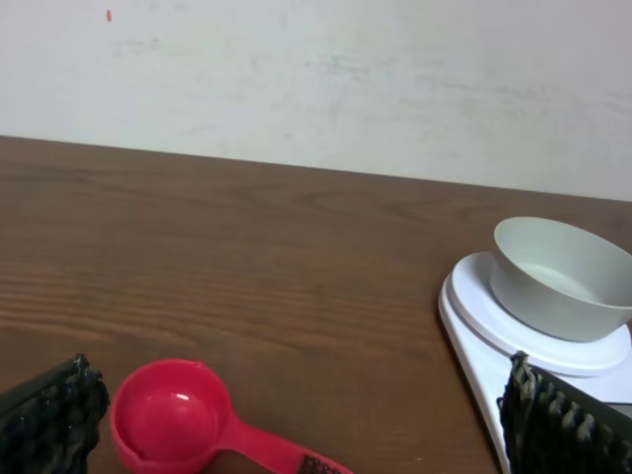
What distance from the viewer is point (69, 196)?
1.488 ft

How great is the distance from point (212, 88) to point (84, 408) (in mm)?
535

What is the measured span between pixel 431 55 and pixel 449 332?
1.247 ft

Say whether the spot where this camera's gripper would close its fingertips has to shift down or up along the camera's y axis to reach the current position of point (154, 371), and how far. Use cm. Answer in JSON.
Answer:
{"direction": "down", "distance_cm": 4.3}

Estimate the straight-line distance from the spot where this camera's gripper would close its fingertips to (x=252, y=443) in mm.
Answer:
159

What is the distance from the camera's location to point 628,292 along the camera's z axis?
33.4 centimetres

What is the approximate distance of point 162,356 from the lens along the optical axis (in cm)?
29.8

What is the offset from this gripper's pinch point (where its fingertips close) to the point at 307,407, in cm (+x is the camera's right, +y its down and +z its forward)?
(-0.3, 7.9, 18.6)

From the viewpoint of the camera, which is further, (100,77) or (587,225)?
(587,225)

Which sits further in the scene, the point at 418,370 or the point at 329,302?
the point at 329,302

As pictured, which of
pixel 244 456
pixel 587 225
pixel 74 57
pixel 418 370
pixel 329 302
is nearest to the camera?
pixel 244 456

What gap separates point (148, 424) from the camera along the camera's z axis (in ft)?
0.771

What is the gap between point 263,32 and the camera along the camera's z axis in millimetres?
529

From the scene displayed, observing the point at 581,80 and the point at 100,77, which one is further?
the point at 581,80

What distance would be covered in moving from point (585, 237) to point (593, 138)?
34.9 cm

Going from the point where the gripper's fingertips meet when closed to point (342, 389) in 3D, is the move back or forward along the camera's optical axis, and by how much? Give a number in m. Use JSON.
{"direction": "forward", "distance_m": 0.204}

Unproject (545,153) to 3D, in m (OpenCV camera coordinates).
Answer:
(0.344, -0.125, 0.644)

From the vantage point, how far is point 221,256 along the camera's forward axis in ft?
1.331

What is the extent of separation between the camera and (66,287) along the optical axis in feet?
1.115

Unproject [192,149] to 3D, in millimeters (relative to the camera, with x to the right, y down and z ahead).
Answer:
(-175, -124, 603)

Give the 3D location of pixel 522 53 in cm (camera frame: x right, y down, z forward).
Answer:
(27.1, -24.2, 56.3)

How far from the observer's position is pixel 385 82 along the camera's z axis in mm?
571

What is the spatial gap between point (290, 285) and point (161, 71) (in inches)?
13.81

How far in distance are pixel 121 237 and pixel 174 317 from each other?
0.125 metres

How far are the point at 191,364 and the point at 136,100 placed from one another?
43.8 centimetres

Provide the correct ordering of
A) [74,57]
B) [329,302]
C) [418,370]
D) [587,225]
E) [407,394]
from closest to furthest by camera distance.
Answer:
[407,394]
[418,370]
[329,302]
[74,57]
[587,225]

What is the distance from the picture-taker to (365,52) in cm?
54.9
